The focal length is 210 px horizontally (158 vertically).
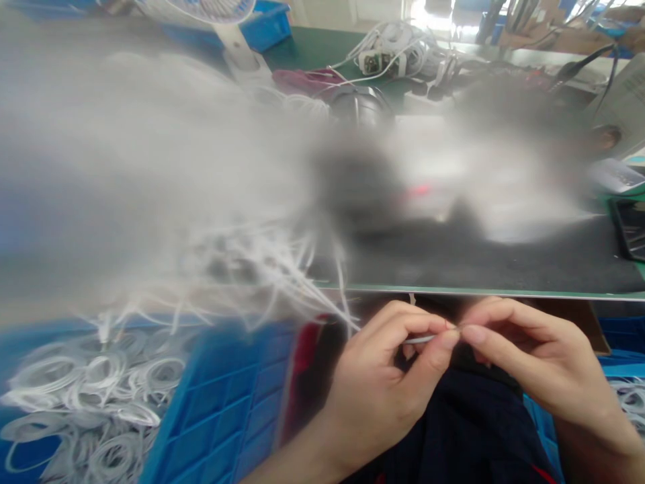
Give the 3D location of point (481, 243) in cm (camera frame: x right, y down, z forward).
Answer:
(22.4, 0.2, 25.3)

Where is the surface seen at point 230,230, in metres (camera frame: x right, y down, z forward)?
(-0.109, -0.020, 0.340)

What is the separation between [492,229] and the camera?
25.6cm

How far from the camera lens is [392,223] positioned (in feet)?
0.980

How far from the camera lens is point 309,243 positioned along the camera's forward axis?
1.043ft

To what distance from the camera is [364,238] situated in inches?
11.84

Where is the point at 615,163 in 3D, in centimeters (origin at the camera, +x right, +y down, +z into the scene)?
(56.8, -21.9, 24.0)

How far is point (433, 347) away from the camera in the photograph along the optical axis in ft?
0.443

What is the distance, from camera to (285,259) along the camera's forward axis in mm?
310

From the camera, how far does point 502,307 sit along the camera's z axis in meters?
0.126

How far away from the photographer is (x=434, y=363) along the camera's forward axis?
0.129m

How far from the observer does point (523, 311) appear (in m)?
0.116
